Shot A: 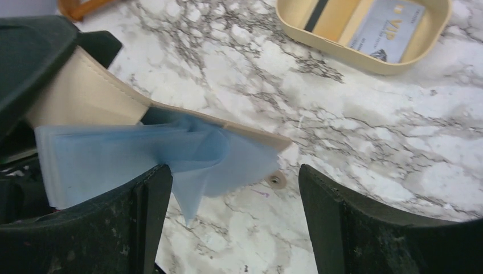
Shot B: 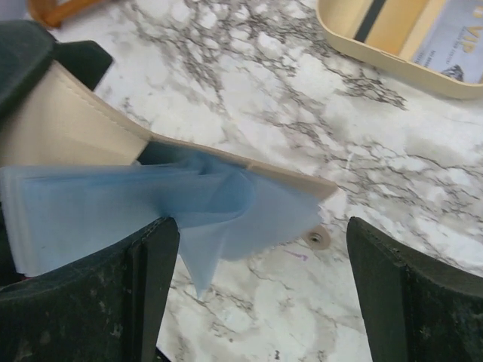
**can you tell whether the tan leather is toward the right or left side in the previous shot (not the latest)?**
Left

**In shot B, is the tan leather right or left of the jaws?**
Left

